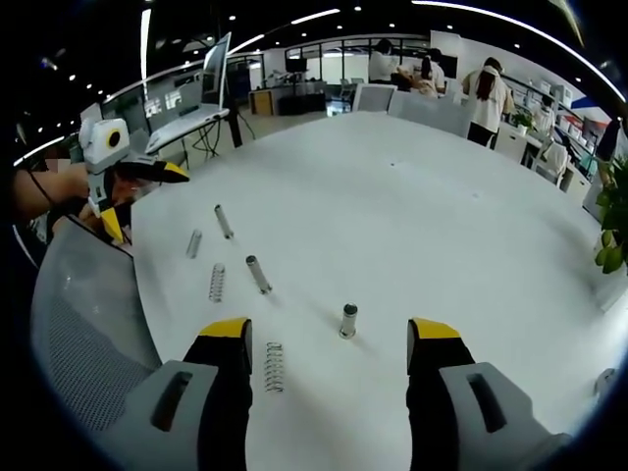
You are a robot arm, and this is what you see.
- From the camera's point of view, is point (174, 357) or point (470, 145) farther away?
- point (470, 145)
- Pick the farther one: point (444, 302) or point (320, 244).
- point (320, 244)
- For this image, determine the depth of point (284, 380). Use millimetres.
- approx. 161 mm
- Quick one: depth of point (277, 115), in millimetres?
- approx. 4467 mm
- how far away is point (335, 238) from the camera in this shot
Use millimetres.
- approx. 302 mm
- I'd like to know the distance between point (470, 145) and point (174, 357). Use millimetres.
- approx. 1147 mm
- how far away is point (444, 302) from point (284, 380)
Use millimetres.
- approx. 201 mm
